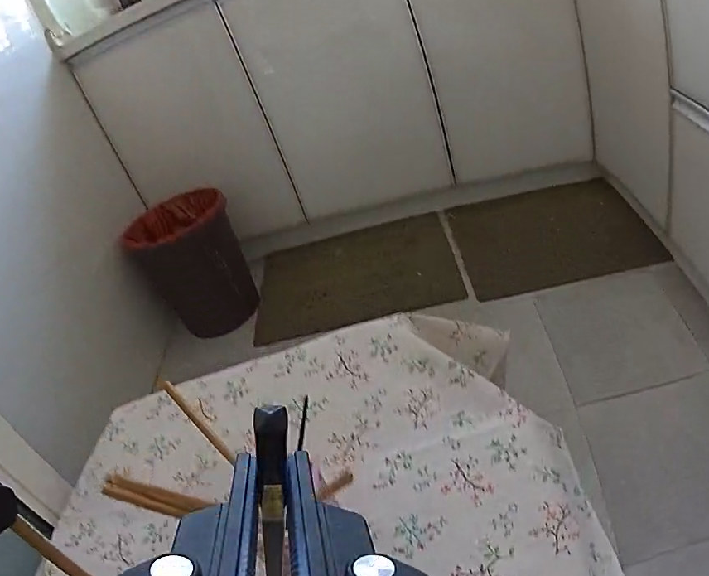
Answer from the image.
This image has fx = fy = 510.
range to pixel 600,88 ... 106.7cm
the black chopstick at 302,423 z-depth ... 58.1cm
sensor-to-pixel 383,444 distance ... 54.7cm
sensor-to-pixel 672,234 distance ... 92.6cm
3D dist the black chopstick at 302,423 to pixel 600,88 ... 104.9cm
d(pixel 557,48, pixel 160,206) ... 106.3cm
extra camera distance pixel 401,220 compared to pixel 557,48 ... 32.6cm
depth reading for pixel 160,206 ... 121.3cm
